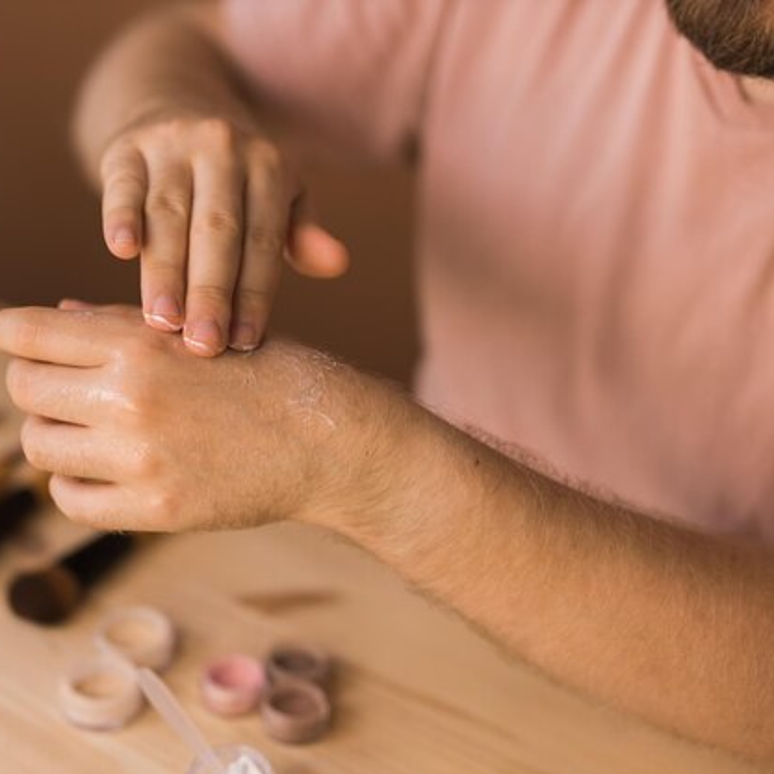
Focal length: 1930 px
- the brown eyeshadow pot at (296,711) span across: 2.8 cm.
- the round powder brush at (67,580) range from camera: 82.1 cm.
